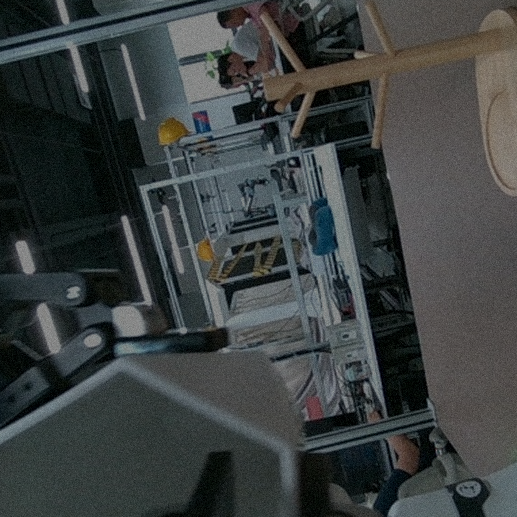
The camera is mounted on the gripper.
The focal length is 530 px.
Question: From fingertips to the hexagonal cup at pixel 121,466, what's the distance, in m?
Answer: Roughly 0.047 m.

